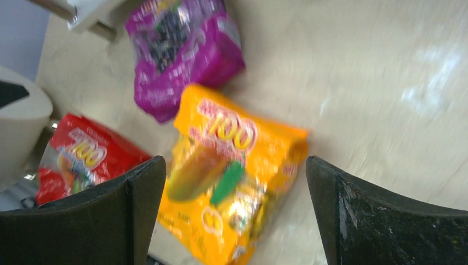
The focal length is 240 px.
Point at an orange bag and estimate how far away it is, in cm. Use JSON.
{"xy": [239, 153], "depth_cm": 21.2}
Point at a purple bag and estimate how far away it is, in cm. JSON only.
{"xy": [182, 31], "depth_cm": 28.4}
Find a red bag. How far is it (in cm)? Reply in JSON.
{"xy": [90, 154], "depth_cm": 29.9}
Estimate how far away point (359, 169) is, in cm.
22.0
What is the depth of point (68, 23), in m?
0.379
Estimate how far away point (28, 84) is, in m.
0.497
